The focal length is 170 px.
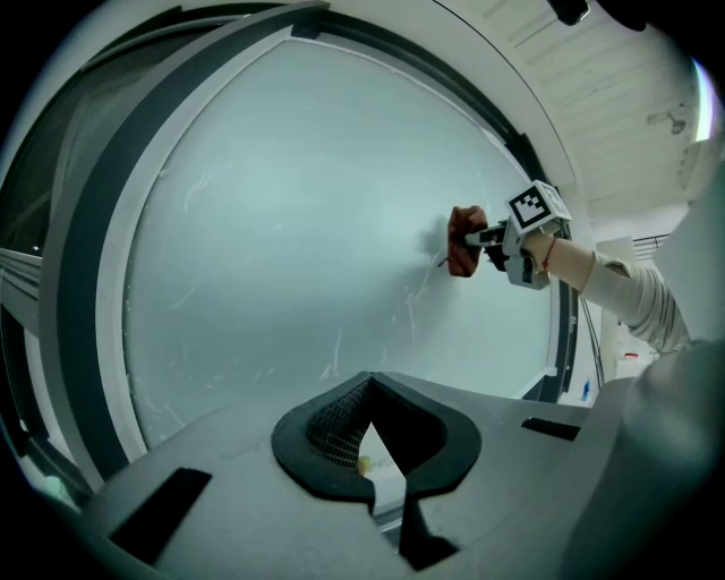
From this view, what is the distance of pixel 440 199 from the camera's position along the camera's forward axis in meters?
0.349

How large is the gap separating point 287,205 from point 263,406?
0.288 meters

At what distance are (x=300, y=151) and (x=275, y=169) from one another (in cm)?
5.8

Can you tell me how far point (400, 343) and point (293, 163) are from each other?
1.153 feet

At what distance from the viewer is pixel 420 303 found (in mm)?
304

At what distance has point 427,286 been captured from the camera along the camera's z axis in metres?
0.313

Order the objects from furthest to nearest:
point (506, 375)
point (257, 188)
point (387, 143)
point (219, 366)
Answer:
point (506, 375) > point (387, 143) > point (257, 188) > point (219, 366)

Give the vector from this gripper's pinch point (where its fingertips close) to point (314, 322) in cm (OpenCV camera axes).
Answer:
(-7.9, -0.7, 12.1)

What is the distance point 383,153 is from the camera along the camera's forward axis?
30.0 cm

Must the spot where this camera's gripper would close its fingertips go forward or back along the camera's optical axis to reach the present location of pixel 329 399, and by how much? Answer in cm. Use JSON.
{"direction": "back", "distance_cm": 3.7}

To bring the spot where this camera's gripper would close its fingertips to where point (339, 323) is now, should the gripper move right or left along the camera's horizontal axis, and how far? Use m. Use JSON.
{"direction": "left", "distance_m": 0.046}

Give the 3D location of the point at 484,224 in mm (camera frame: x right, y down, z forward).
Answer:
(225, -122, 275)

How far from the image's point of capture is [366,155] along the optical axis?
284 mm

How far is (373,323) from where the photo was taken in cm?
26.6

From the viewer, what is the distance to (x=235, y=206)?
0.645 feet

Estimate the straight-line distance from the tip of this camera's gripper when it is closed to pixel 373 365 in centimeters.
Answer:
16.5

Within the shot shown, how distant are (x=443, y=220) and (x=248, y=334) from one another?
42.0 centimetres

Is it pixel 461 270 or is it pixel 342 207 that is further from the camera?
pixel 461 270

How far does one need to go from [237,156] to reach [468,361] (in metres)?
0.614

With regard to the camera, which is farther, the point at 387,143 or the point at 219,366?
the point at 387,143

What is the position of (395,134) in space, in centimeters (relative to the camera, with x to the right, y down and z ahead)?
(7.3, -36.7, 31.9)

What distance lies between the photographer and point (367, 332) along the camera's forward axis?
0.261m

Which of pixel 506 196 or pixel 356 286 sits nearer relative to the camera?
pixel 356 286

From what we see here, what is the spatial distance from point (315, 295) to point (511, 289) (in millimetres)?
591

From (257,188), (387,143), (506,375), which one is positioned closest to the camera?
(257,188)

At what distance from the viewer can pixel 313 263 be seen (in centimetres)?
23.7

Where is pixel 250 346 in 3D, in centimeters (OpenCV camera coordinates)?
(-15.1, 7.5, 19.6)
